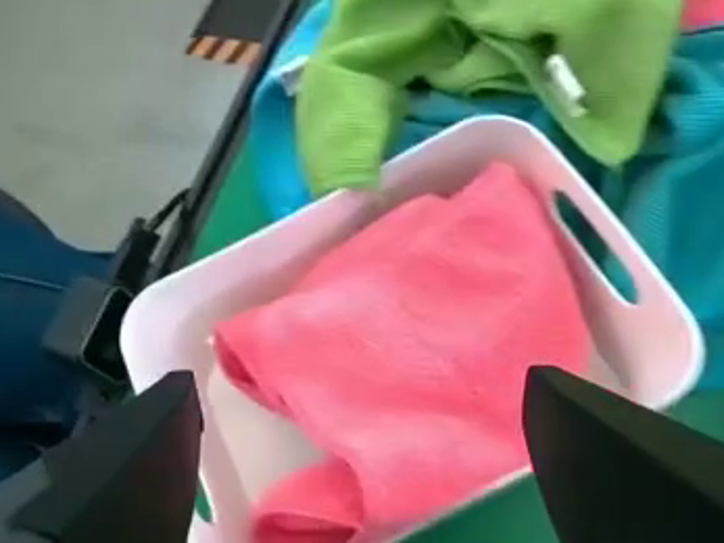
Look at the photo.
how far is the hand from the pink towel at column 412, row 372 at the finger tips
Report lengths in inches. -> 6 in
